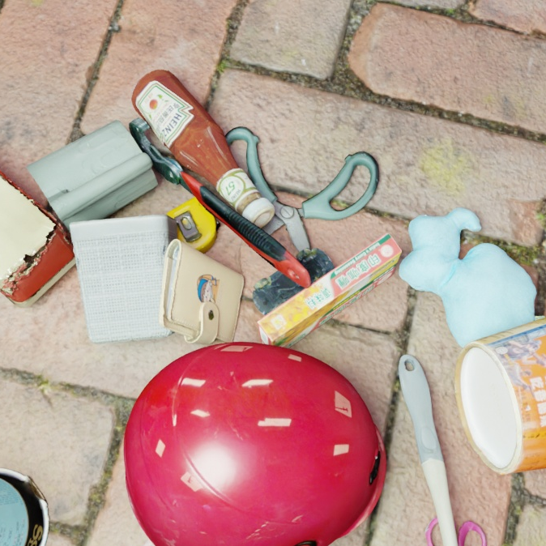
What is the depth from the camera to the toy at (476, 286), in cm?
76.6
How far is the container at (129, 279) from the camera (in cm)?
71.8
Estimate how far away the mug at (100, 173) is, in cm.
74.2
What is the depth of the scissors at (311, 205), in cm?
80.7
